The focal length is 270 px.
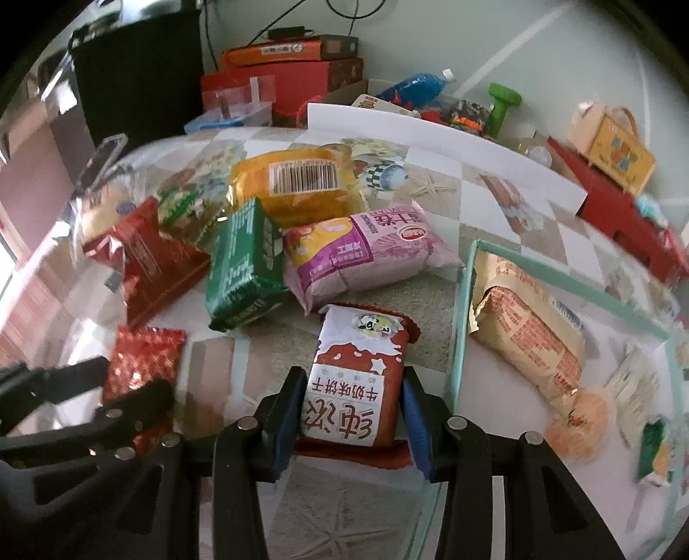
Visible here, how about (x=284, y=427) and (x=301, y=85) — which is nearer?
(x=284, y=427)

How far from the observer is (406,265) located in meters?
0.138

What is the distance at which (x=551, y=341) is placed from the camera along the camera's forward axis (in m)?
0.103

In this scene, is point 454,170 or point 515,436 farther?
point 454,170

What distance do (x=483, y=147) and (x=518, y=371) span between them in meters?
0.269

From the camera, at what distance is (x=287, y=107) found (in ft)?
1.223

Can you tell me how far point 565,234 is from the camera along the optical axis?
0.681 ft

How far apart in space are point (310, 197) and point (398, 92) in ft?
1.434

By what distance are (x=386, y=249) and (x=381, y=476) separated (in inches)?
4.40

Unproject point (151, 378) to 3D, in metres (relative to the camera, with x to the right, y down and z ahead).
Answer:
(-0.114, 0.043, 0.117)

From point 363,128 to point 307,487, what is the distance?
0.358 meters

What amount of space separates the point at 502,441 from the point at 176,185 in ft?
1.080

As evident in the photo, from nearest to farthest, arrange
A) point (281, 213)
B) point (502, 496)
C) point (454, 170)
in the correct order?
point (502, 496)
point (281, 213)
point (454, 170)

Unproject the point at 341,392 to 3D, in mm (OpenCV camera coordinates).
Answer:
(-3, 35, 102)

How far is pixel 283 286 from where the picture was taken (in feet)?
0.397

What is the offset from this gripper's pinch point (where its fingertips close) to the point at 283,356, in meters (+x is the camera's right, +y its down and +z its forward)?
(-0.035, -0.009, 0.004)

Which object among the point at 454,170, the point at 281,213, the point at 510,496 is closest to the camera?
the point at 510,496

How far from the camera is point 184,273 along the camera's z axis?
142mm

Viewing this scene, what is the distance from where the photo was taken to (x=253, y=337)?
137mm

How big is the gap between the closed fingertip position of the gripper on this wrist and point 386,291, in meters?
0.057

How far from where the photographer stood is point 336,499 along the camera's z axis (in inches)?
3.79

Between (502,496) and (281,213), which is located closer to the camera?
(502,496)

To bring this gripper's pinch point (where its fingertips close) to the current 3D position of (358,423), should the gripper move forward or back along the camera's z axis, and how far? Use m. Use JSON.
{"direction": "back", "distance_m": 0.034}

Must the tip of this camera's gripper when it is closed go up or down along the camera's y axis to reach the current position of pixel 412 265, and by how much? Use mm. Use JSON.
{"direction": "up", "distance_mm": 58}

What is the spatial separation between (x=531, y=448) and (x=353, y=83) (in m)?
0.621

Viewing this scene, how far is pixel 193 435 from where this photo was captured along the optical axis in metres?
0.105

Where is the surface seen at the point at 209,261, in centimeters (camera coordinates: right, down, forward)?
(-9.3, -2.8, 15.6)
